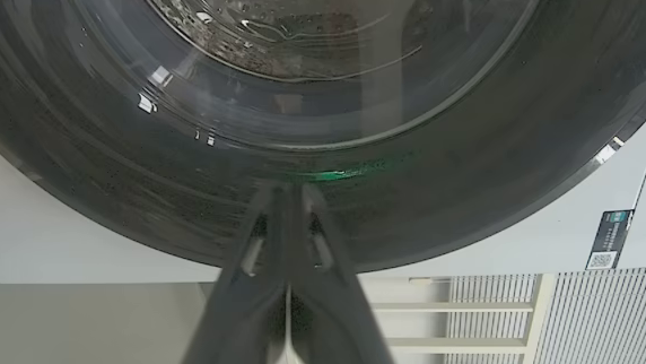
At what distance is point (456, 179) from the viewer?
1.394 ft

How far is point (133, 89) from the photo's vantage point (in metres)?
0.405

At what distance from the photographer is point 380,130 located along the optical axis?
1.460 feet

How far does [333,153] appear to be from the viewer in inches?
17.51

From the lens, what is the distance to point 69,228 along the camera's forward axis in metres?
0.470

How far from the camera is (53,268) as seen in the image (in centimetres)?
49.4

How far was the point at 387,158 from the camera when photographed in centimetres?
44.4
